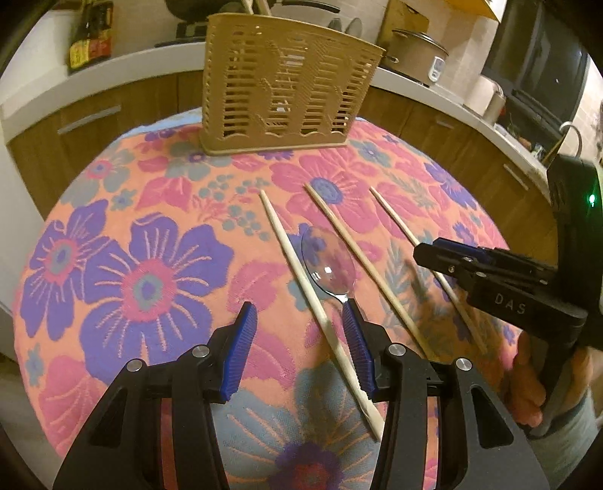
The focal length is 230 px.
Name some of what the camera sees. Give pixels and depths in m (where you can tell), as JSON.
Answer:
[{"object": "kitchen counter", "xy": [124, 64]}, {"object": "tan slotted utensil basket", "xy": [286, 87], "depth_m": 0.181}, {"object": "clear spoon", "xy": [328, 264]}, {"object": "floral tablecloth", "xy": [150, 264], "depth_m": 0.128}, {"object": "rice cooker", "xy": [416, 47]}]

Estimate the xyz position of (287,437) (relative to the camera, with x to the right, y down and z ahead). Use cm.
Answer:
(-0.7, 9.6, 9.0)

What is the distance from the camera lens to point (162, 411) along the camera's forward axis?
8.2 centimetres

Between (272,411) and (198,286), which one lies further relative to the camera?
(198,286)

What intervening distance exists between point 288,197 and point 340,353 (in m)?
0.130

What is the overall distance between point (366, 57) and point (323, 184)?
0.156 metres

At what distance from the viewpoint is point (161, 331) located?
0.107 meters

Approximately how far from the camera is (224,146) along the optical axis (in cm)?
20.9

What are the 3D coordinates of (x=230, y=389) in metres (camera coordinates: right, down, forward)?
(-0.025, 0.049, 0.067)

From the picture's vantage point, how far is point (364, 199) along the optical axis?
21.8 cm

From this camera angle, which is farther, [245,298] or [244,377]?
[245,298]

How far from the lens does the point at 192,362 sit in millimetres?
68

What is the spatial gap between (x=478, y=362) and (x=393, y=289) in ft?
0.355

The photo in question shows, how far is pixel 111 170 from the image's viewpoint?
0.552 feet

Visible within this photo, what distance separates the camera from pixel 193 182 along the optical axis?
181 mm

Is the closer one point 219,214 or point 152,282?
point 152,282

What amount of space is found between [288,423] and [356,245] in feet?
0.432

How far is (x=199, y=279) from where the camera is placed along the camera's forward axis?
5.21 inches
